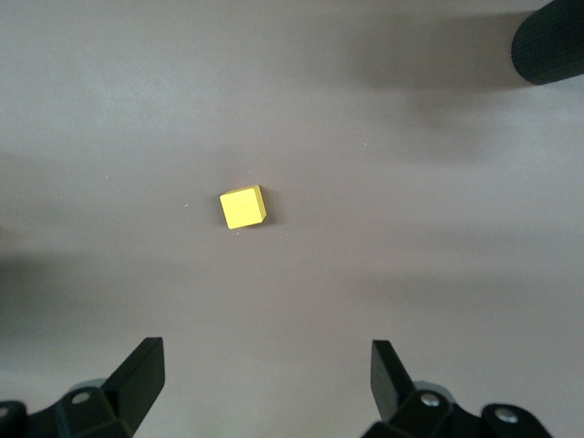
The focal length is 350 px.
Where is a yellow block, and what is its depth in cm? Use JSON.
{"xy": [244, 209], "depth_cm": 49.2}
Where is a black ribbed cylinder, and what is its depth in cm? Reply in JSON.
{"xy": [548, 41], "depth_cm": 38.6}
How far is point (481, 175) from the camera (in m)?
0.51
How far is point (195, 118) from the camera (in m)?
0.52
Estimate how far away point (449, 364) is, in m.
0.57
